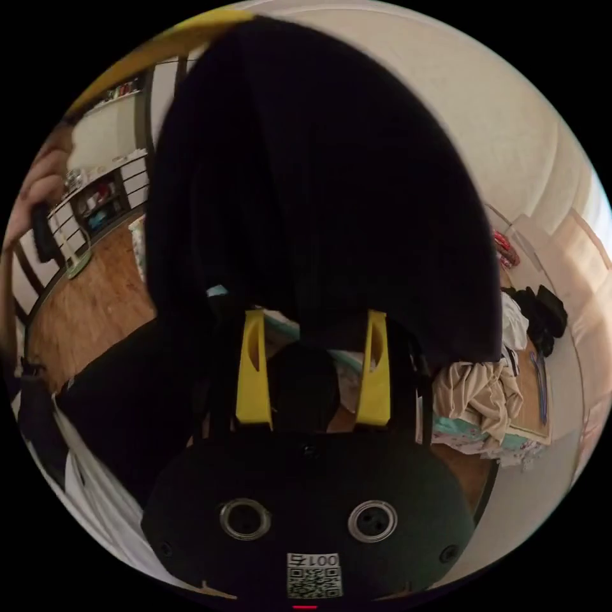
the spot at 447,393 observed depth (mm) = 254
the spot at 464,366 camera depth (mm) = 277
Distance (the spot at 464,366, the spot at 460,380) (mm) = 35
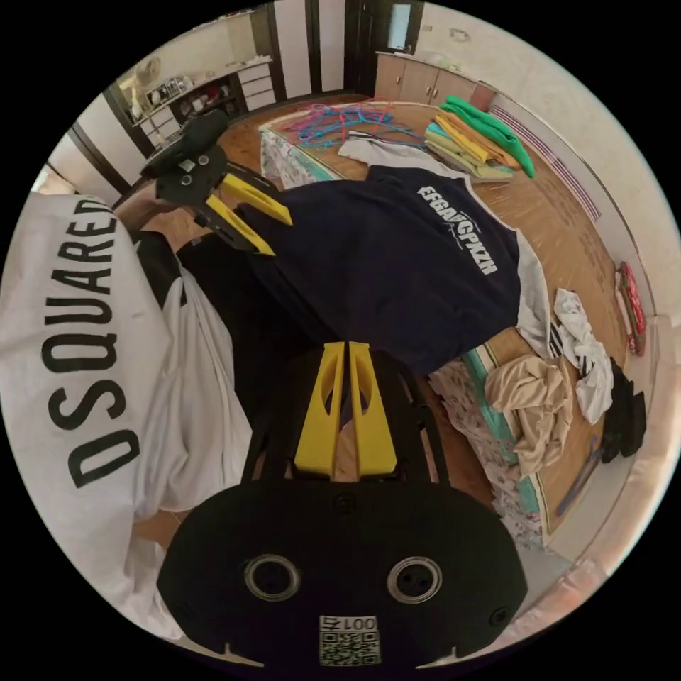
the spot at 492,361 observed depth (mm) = 347
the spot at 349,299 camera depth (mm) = 270
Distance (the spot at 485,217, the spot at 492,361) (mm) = 382
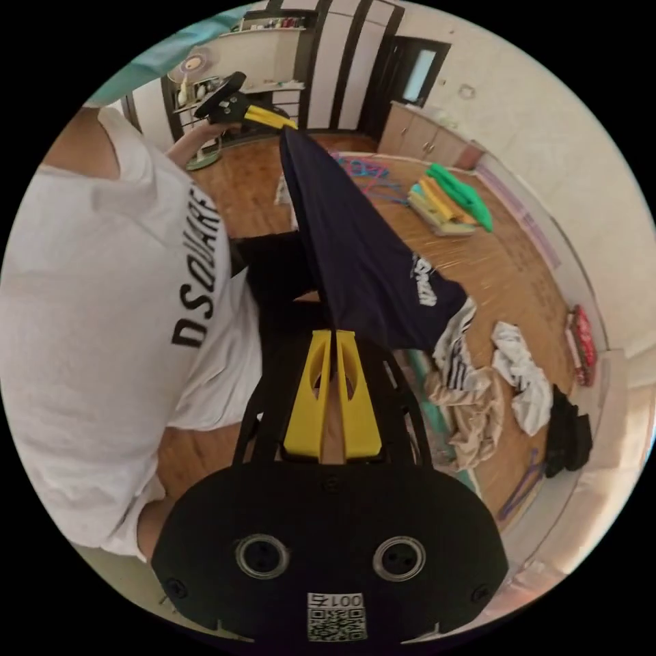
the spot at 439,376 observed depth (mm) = 464
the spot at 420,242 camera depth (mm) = 639
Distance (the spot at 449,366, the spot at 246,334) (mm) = 492
